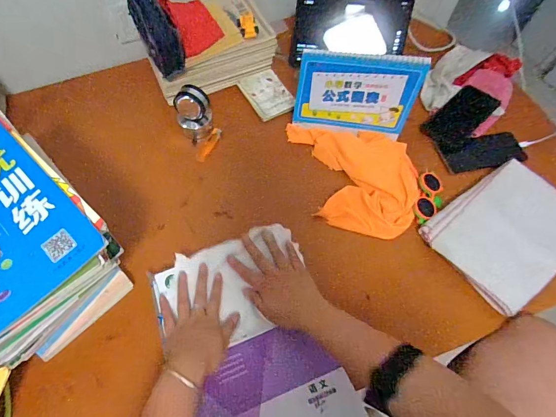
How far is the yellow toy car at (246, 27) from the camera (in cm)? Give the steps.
Endpoints: (243, 13), (252, 38)
Actual span ~ 5.5 cm
Span in the image = sqrt((252 - 243)**2 + (38 - 13)**2) = 27 px
Focal length ~ 350 px
Depth = focal length * actual span / span in the image = 350 * 5.5 / 27 = 71.3 cm
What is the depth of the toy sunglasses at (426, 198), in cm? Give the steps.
Endpoints: (428, 171), (421, 224)
Actual span ~ 9.8 cm
Span in the image = sqrt((428 - 421)**2 + (224 - 171)**2) = 53 px
Depth = focal length * actual span / span in the image = 350 * 9.8 / 53 = 64.7 cm
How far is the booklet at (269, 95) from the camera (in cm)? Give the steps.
Endpoints: (253, 74), (282, 114)
Actual span ~ 11.2 cm
Span in the image = sqrt((282 - 253)**2 + (114 - 74)**2) = 49 px
Depth = focal length * actual span / span in the image = 350 * 11.2 / 49 = 80.0 cm
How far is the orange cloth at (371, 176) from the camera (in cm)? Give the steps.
Endpoints: (286, 125), (408, 228)
Actual span ~ 30.0 cm
Span in the image = sqrt((408 - 286)**2 + (228 - 125)**2) = 160 px
Depth = focal length * actual span / span in the image = 350 * 30.0 / 160 = 65.6 cm
